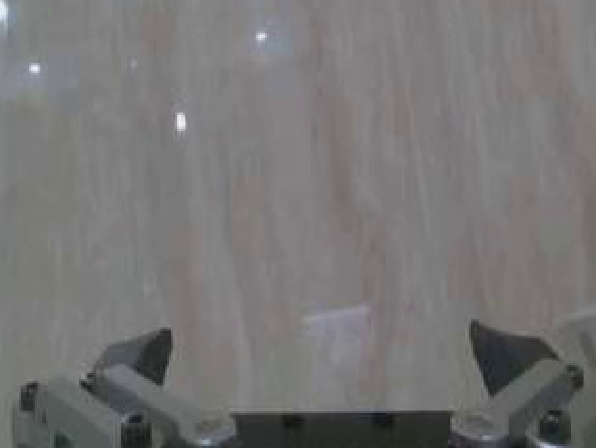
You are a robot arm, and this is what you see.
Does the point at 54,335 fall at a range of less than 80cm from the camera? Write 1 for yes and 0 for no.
1
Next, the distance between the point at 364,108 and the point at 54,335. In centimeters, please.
They're about 25.4cm apart.
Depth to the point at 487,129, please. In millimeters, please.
It's roughly 471mm from the lens.
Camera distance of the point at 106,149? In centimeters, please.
That's 46.3cm.
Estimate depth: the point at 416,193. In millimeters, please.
I'd estimate 457mm.
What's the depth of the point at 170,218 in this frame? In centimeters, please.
Maybe 45.0cm.
